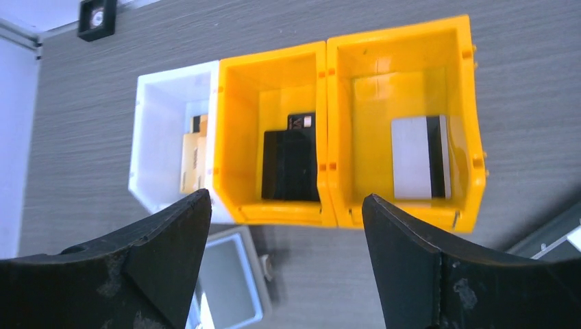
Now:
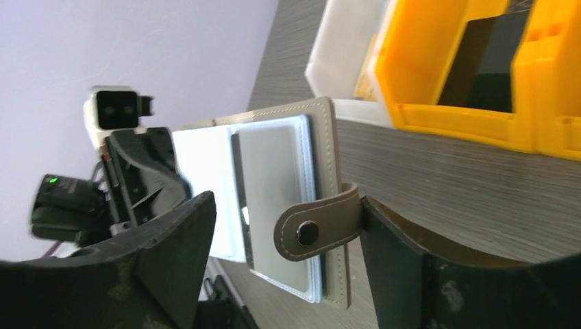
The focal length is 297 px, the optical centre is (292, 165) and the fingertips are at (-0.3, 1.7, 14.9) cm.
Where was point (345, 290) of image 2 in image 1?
out of view
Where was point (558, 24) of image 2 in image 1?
[333, 162]
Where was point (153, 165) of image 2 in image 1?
out of view
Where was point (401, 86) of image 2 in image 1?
[235, 192]
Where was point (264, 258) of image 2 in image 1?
out of view
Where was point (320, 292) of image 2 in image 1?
out of view
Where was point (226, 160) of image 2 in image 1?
out of view
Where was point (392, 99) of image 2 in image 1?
[232, 205]
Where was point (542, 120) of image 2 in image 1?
[339, 211]
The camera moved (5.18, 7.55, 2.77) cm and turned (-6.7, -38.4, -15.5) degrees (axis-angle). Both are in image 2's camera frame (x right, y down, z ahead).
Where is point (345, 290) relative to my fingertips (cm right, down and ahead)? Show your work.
In image 1: out of view, so can't triangulate
Estimated depth: about 14.1 cm
Right of the camera = (x - centre x) * depth / focal length = (345 - 292) * 14.1 / 297 = 2.5 cm
Down from the camera = (y - centre y) * depth / focal length = (290 - 165) * 14.1 / 297 = 5.9 cm
Offset = (right, down, depth) - fingertips = (2.5, 5.9, 14.1) - (-0.3, 1.7, 14.9) = (2.8, 4.2, -0.8) cm
Between the fingers? no
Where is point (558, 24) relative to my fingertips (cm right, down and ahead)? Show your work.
In image 1: (333, 162)
Lens distortion: small
Corrected for the turn = (333, 162) rotated by (6.7, 38.4, 15.5) degrees = (605, 169)
Parallax in y = 169 - 24 = 145 px
Pixels from centre = 169 - 165 = 4 px
Depth = (focal length * move down - pixels from centre * move ahead) / parallax = (297 * 7.55 - 4 * 2.77) / 145 = (2242.35 - 11.08) / 145 = 2231.27 / 145 = 15.4 cm
Right of the camera: about 14.0 cm
Down from the camera: about -7.4 cm
Offset = (right, down, depth) - fingertips = (14.0, -7.4, 15.4) - (-0.3, 1.7, 14.9) = (14.3, -9.1, 0.5) cm
Between the fingers? no
